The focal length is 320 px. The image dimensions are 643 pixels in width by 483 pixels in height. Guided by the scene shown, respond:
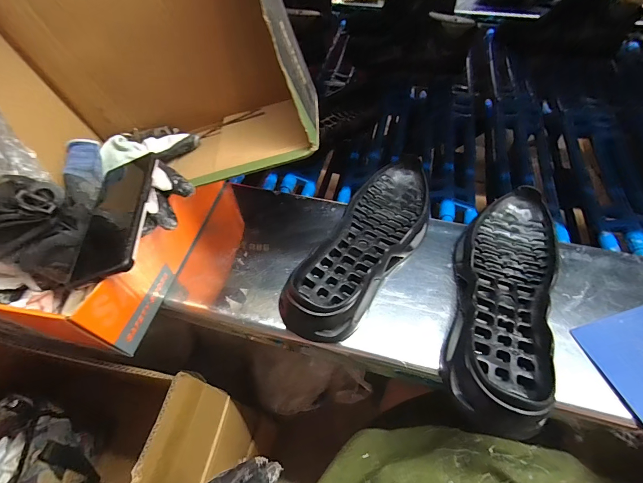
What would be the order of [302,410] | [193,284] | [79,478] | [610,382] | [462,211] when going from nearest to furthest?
[610,382], [193,284], [462,211], [79,478], [302,410]

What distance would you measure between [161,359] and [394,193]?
2.745 ft

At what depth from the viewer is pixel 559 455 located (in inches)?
15.50

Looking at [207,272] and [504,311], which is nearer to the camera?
[504,311]

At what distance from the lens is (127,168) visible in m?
0.46

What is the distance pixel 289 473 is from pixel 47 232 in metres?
0.88

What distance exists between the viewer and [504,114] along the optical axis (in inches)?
27.48

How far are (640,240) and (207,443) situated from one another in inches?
29.37

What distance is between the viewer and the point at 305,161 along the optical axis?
24.74 inches

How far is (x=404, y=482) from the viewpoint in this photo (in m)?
0.39

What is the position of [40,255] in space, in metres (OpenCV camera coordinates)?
(-0.282, 0.014, 0.324)

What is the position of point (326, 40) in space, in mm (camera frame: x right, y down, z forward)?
(15, -565, 908)

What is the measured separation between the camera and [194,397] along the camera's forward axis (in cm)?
44.5

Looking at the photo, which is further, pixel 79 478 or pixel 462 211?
pixel 79 478

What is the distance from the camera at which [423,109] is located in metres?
0.74

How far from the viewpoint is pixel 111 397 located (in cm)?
73.1

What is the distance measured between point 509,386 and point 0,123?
626 mm

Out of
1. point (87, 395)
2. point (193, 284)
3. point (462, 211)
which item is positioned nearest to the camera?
point (193, 284)

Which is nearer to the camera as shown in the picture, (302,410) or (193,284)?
(193,284)

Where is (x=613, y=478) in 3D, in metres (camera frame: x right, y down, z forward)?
(0.358, 0.290, 0.394)

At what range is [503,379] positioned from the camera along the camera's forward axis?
1.090 feet

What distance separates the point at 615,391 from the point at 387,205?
34.3 cm

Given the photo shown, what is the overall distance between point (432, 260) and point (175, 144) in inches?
15.03
